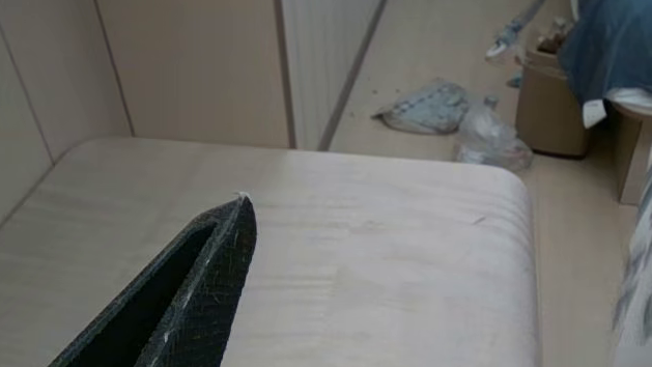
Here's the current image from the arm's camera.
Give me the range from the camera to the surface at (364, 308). In this image, the depth of the surface at (364, 308) is roughly 40.6 cm.
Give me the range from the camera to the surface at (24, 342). In this image, the depth of the surface at (24, 342) is roughly 40.3 cm.
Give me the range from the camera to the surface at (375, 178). In this image, the depth of the surface at (375, 178) is roughly 51.1 cm.
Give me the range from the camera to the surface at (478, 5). In this image, the depth of the surface at (478, 5) is roughly 271.3 cm.
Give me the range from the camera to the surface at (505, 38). In this image, the depth of the surface at (505, 38) is roughly 243.0 cm.
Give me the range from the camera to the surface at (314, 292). In this image, the depth of the surface at (314, 292) is roughly 41.9 cm.
